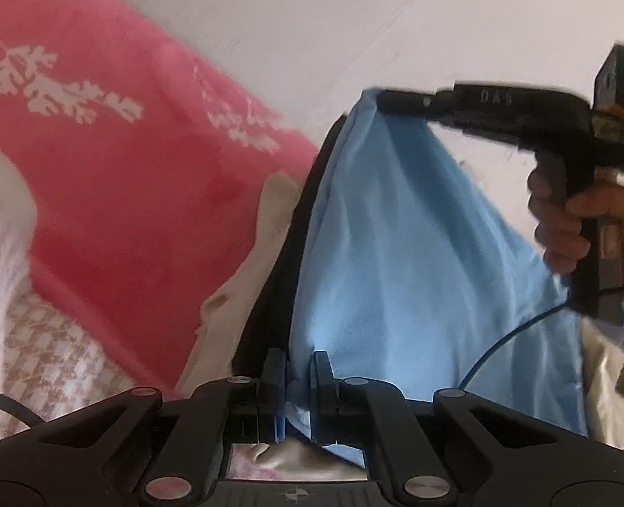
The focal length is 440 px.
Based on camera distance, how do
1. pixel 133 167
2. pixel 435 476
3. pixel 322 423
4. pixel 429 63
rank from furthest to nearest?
pixel 429 63 > pixel 133 167 > pixel 322 423 > pixel 435 476

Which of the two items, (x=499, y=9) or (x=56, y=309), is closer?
(x=56, y=309)

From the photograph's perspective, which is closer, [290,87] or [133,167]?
[133,167]

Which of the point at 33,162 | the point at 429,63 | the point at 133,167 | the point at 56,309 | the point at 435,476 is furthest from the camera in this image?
the point at 429,63

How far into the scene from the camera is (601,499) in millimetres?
51

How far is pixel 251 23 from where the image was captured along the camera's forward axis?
1071 millimetres

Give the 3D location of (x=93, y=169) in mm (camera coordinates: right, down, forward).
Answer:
(-154, -60, 274)

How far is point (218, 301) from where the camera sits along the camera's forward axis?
0.284 m

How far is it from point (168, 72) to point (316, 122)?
0.892 meters

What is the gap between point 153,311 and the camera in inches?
10.09

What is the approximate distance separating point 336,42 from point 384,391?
1135 mm

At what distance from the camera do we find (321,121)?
1232mm

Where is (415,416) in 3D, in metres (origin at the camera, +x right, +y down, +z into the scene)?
(0.022, 0.034, 0.085)

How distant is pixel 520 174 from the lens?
3.866ft

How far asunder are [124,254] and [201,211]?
0.257 ft

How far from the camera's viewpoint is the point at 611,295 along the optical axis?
24.7 cm

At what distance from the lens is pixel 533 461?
64 millimetres

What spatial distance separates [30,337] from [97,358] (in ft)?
0.119

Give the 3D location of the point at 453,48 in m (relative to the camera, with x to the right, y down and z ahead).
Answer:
(0.369, -0.530, 0.992)

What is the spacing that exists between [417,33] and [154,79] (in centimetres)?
85.6

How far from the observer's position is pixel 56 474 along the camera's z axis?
5.8 centimetres

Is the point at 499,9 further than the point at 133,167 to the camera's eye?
Yes

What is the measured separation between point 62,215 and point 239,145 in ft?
0.631
